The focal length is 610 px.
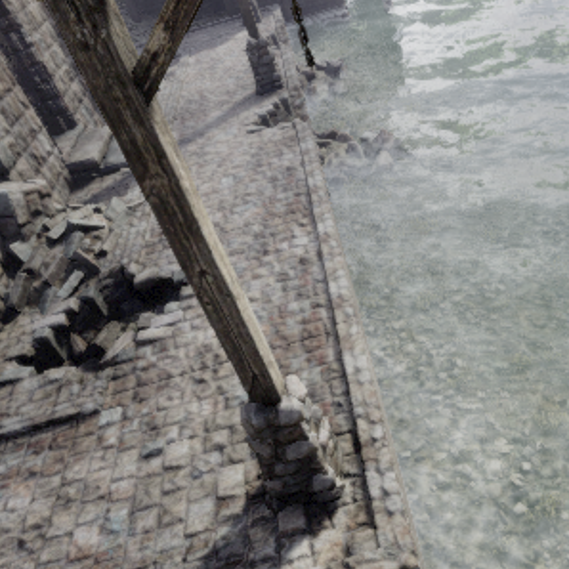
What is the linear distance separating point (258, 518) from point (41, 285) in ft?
24.7

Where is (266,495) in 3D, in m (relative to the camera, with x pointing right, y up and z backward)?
(-0.18, -2.22, -6.24)

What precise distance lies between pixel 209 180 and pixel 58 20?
34.4 ft

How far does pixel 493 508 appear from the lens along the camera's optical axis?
7161 millimetres

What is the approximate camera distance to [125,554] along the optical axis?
6.37 meters

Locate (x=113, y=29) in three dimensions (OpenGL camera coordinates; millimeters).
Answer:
(-947, 1441, -4225)

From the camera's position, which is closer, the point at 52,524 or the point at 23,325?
the point at 52,524

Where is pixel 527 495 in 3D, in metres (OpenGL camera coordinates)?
(3.13, -2.70, -7.13)

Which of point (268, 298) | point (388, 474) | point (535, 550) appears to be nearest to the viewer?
point (388, 474)

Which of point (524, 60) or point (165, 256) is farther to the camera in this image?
point (524, 60)

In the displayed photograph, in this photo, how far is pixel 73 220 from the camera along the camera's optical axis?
1303 centimetres

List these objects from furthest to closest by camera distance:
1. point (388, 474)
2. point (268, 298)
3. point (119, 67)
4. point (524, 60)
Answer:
point (524, 60), point (268, 298), point (388, 474), point (119, 67)

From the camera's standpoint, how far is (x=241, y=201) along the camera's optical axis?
13.2m

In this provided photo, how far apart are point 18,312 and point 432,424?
763 cm

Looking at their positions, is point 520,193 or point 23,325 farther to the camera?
point 520,193

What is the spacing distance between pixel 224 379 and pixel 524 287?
603 centimetres

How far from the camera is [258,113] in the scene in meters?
17.4

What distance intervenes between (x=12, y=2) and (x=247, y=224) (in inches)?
366

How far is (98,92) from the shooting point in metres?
4.37

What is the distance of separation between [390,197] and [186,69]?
450 inches

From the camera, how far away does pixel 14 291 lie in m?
11.9

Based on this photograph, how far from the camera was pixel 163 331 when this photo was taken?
32.2 ft

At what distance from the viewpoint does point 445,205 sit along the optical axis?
569 inches
